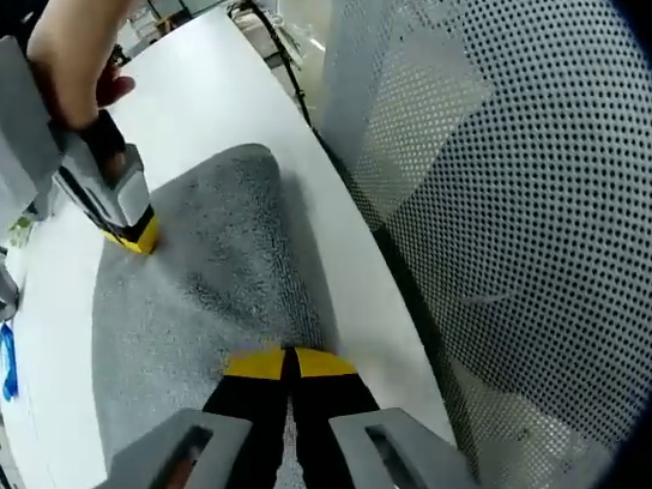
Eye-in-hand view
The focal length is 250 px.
What's the camera depth reading for the white table at pixel (201, 74)?
A: 6.3 inches
B: 12.3 inches

B

So which is further, the surface at (167, 98) or the grey towel at pixel (206, 290)?
A: the grey towel at pixel (206, 290)
B: the surface at (167, 98)

B

I need to know which is nearer the camera, the surface at (106, 92) or the surface at (142, 235).
A: the surface at (142, 235)
B: the surface at (106, 92)

B

I wonder if the surface at (197, 181) is further away from the camera than the surface at (267, 132).
A: No
B: Yes

A

In this photo, does the surface at (201, 351) lie less than 3.7 inches from the point the shot was taken from?
A: Yes
B: No

B

Tell me how far into the scene the surface at (336, 279) sits, measured from the camera.
A: 5.6 inches
B: 21.1 inches
C: 10.8 inches

A

